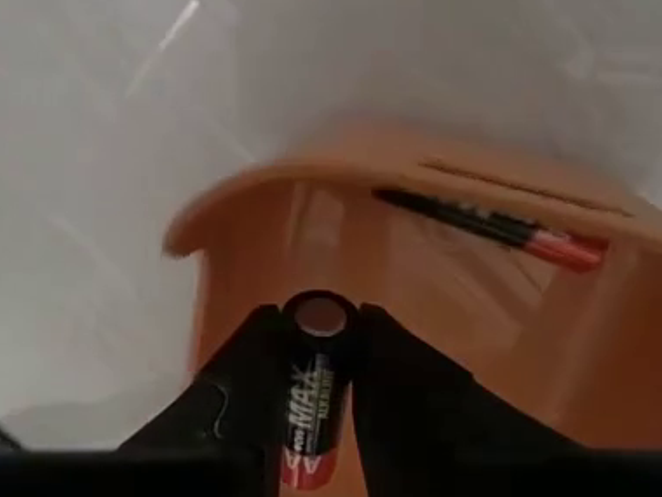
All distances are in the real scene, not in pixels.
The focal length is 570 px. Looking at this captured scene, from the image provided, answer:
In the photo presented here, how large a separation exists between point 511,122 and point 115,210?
109mm

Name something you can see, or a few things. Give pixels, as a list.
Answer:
- thinner battery (495, 225)
- black battery (310, 391)

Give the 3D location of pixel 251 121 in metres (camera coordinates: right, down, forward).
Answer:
(-0.020, -0.032, 0.140)

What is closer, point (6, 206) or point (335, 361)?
point (335, 361)

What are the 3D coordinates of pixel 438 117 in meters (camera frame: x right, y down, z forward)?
(0.024, -0.030, 0.131)

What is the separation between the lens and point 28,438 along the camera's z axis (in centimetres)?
22.2

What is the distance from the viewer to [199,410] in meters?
0.064

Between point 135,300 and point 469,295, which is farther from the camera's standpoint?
point 135,300

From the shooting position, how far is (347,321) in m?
0.095

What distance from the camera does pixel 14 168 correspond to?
16.2cm

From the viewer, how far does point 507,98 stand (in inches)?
4.98

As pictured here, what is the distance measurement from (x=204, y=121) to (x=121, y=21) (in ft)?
0.105

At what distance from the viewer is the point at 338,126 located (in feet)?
0.448

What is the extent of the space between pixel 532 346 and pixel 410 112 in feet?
0.225

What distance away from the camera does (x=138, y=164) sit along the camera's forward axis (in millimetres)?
153

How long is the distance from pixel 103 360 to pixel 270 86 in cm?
11.7

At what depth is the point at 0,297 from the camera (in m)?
0.189
